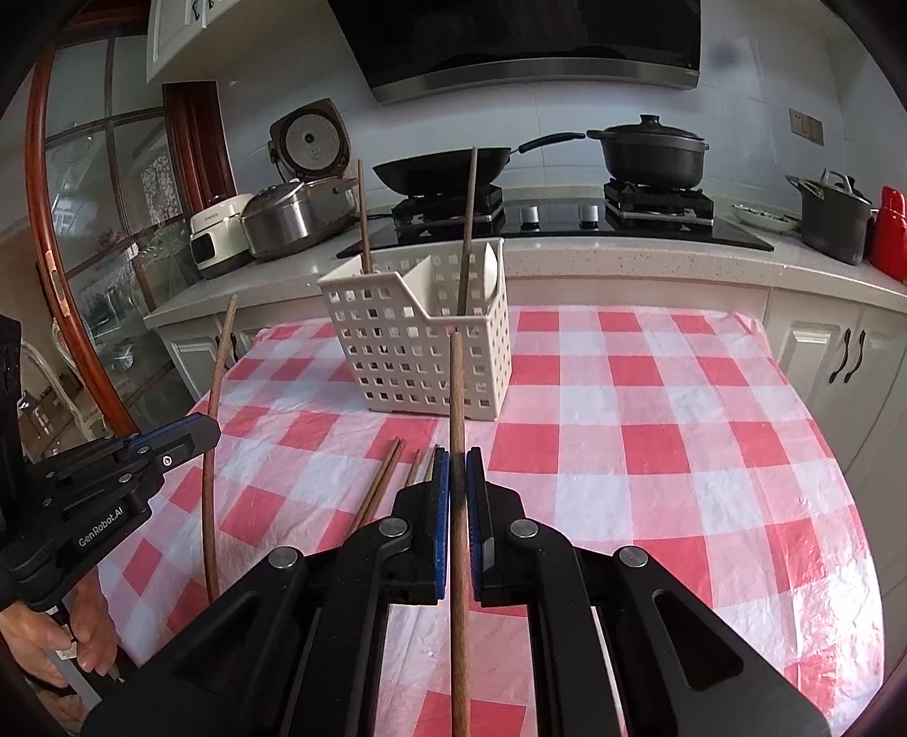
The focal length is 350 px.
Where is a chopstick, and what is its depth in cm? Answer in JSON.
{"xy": [209, 479], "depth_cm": 14.9}
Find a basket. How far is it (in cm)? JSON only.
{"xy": [391, 321], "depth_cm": 28.2}
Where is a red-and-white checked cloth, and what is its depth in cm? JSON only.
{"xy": [659, 431], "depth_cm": 26.9}
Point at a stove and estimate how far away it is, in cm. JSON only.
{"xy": [631, 211], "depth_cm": 56.0}
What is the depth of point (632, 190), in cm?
54.4
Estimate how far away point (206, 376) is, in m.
0.85
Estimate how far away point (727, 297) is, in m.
0.41
